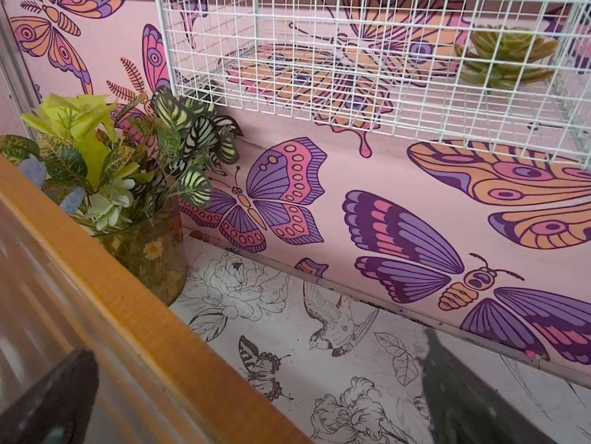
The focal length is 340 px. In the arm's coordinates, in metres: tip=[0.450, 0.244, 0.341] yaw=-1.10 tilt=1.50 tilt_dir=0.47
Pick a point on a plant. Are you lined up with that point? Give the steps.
Plant: at (520, 47)
Spot straight below the gripper: (262, 435)
Error right in the image ~ 0.188 m
Error up in the image ~ 0.194 m
Image right, in the arm's axes = (cos(yaw), sin(yaw)) = (cos(-1.10), sin(-1.10)) = (0.454, -0.891)
Image up, in the arm's axes = (-sin(yaw), cos(yaw)) = (0.891, 0.454)
Move = error right * image right + error up * image up = 0.188 * (0.454, -0.891) + 0.194 * (0.891, 0.454) = (0.258, -0.079) m
New position = tip + move = (0.450, 0.244) + (0.258, -0.079) = (0.708, 0.165) m
Length of the move = sqrt(0.258**2 + (-0.079)**2) = 0.270 m
Lined up (within 0.02 m)? 0.270 >= 0.02, so no
